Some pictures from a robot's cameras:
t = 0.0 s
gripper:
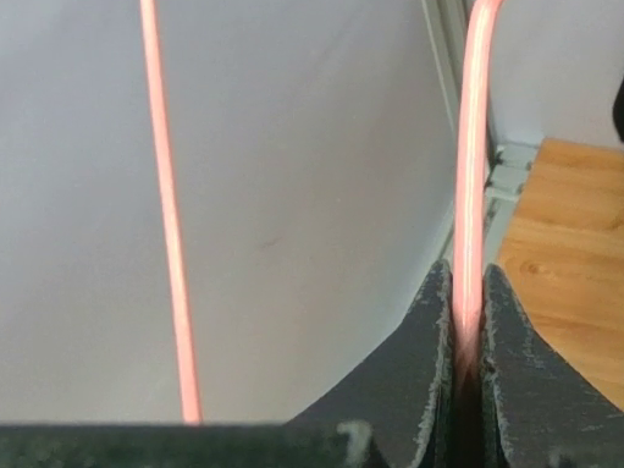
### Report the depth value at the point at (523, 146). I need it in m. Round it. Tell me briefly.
The point at (523, 146) sits about 0.78 m away.

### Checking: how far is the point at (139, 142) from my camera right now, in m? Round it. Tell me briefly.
About 0.42 m.

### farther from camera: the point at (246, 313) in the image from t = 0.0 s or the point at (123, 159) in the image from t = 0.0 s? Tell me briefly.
The point at (246, 313) in the image from t = 0.0 s is farther.

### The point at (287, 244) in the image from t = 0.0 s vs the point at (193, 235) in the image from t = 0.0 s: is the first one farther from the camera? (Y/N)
Y.

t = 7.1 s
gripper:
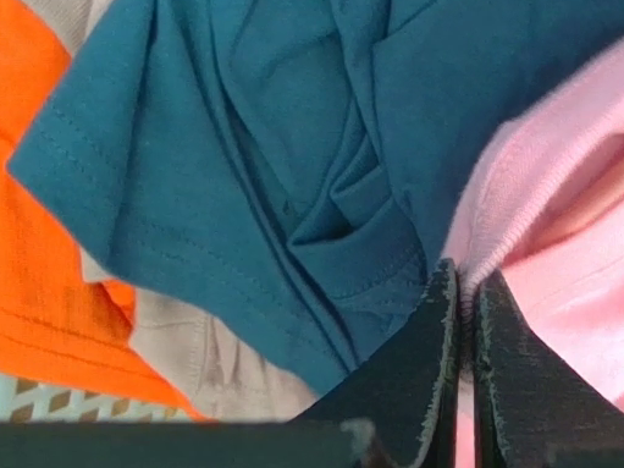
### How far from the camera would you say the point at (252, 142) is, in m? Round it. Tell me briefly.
About 0.23 m.

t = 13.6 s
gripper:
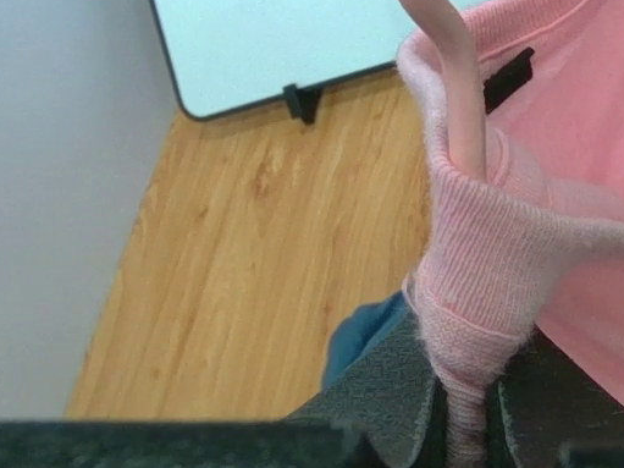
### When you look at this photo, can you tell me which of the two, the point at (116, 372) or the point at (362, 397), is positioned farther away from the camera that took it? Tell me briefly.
The point at (116, 372) is the farther one.

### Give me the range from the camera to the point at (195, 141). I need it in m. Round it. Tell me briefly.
Around 0.83 m.

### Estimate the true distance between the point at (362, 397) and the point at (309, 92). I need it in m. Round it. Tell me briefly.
They're about 0.66 m apart.

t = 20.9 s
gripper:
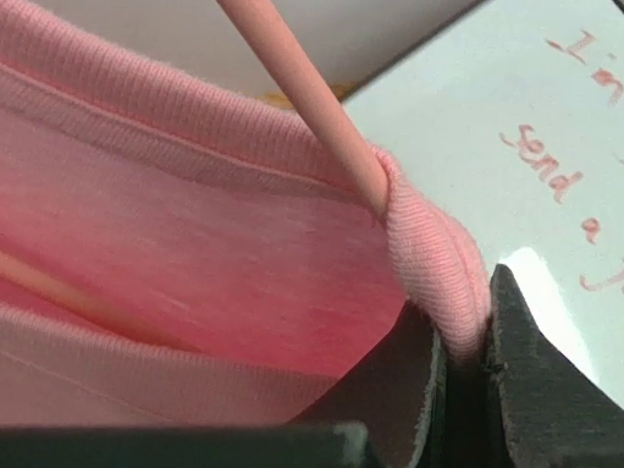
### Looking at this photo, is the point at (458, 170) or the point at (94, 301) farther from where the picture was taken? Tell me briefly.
Probably the point at (458, 170).

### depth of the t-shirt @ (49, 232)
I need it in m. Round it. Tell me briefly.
Depth: 0.18 m.

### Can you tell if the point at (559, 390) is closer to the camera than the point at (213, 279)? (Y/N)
Y.

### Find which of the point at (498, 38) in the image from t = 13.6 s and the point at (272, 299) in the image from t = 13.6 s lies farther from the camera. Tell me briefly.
Probably the point at (272, 299) in the image from t = 13.6 s.

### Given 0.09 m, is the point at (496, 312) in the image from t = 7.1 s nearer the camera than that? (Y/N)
N.

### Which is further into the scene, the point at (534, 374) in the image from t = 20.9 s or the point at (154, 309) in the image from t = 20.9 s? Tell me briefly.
The point at (154, 309) in the image from t = 20.9 s lies farther out.

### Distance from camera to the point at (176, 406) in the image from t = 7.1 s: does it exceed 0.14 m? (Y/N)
Y.

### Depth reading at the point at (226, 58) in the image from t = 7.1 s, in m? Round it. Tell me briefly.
Depth: 0.21 m.

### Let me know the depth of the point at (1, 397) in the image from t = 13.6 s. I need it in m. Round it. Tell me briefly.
I'd say 0.74 m.

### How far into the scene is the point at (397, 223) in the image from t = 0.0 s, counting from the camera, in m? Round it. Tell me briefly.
About 0.70 m.

